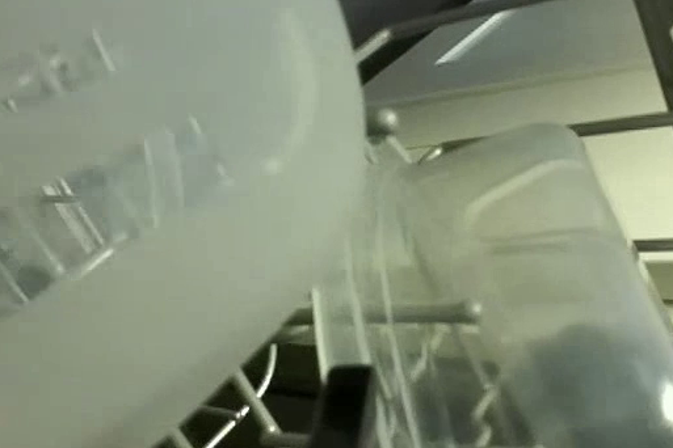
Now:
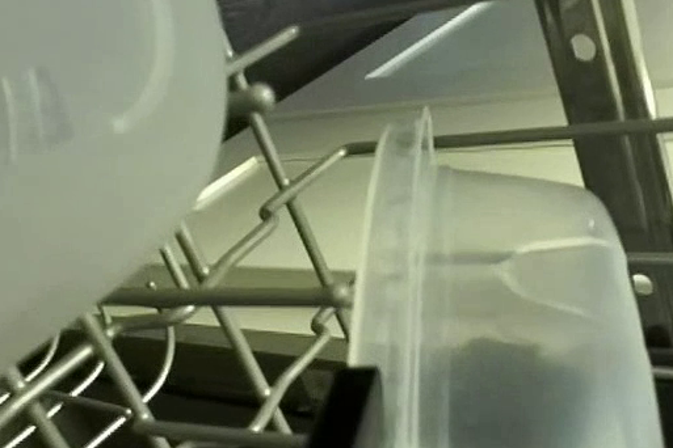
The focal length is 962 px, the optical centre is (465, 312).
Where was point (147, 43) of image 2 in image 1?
[286, 85]
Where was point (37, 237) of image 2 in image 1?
[208, 290]
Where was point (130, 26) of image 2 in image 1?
[271, 71]
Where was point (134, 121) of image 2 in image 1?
[281, 163]
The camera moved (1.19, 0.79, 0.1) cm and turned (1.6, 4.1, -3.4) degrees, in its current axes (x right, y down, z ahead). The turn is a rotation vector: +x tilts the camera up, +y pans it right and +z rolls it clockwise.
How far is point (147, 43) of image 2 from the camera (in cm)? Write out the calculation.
Same point in image 1: (286, 85)
Lens distortion: small
Without the rotation = (286, 85) rotated by (-1.6, -4.1, 3.4) degrees = (228, 98)
Shift in x = 228 - 147 = 81 px
Pixels from centre = 228 - 465 = -237 px
Depth = (focal length * move right - pixels from centre * move ahead) / shift = (962 * 1.19 - (-237) * 0.1) / 81 = (1144.78 - (-23.7)) / 81 = 1168.48 / 81 = 14.4 cm
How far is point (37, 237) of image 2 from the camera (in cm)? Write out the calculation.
Same point in image 1: (208, 290)
Lens distortion: small
Without the rotation = (208, 290) rotated by (-1.6, -4.1, 3.4) degrees = (134, 299)
Shift in x = 134 - 37 = 97 px
Pixels from centre = 134 - 465 = -331 px
Depth = (focal length * move right - pixels from centre * move ahead) / shift = (962 * 1.19 - (-331) * 0.1) / 97 = (1144.78 - (-33.1)) / 97 = 1177.88 / 97 = 12.1 cm
